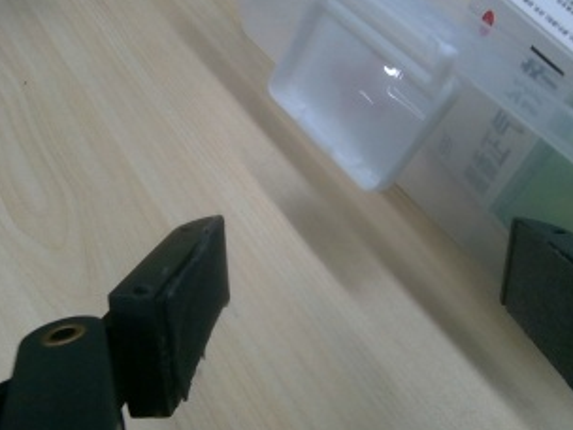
How far away does pixel (562,336) sit from the point where this was shot (m)? Format: JSON
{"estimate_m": 0.074}
How far away does pixel (8,317) sit from the point where this was shot (m)? Format: JSON
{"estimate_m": 0.194}
How far away does pixel (332,374) sit from the point where this was shot (m)? Format: JSON
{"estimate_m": 0.170}
